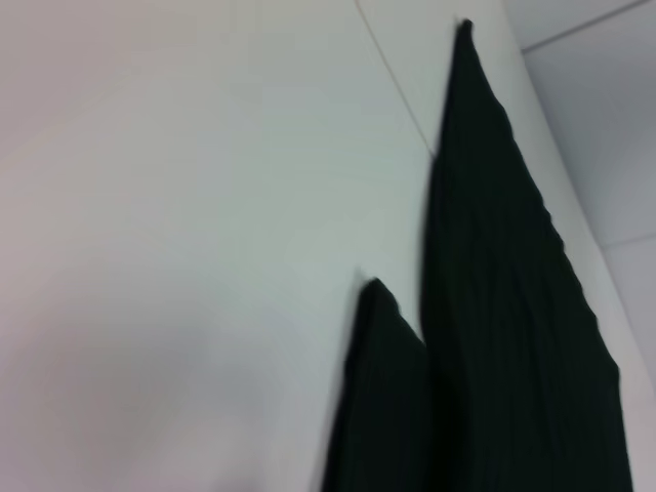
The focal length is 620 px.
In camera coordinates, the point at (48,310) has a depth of 0.147m.
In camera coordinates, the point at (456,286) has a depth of 0.391m.
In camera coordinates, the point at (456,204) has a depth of 0.441m.
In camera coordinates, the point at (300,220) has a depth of 0.257m.
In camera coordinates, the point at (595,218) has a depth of 1.066m.
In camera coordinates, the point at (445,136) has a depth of 0.466m.
